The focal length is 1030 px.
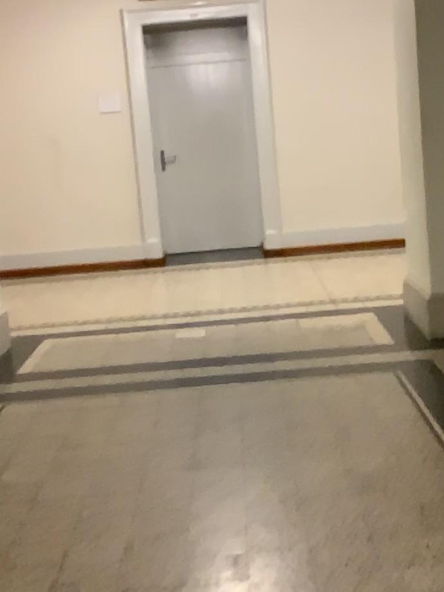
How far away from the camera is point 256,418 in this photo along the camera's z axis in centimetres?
472

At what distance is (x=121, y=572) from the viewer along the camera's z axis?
323cm

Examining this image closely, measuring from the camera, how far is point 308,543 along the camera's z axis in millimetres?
3349

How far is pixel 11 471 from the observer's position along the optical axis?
4250mm

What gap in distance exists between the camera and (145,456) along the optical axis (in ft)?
14.1
